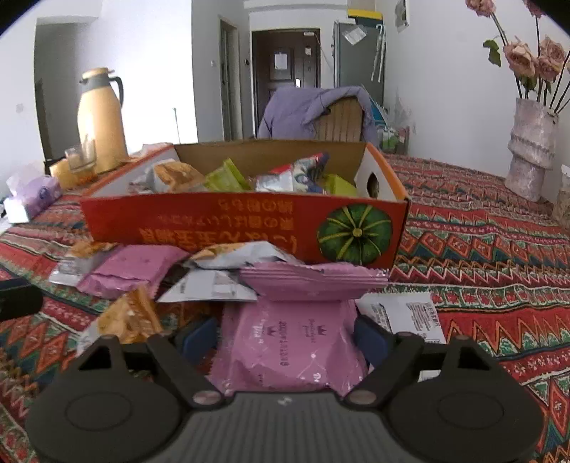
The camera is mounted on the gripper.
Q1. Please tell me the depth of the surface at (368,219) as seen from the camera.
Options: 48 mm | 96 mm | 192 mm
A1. 192 mm

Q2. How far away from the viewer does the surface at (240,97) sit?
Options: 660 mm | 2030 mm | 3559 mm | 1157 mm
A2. 3559 mm

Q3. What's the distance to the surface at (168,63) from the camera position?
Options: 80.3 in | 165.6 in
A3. 80.3 in

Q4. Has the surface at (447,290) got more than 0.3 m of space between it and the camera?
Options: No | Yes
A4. No

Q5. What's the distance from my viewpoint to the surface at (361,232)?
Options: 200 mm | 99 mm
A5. 200 mm

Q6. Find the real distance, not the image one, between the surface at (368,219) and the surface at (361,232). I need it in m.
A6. 0.013 m

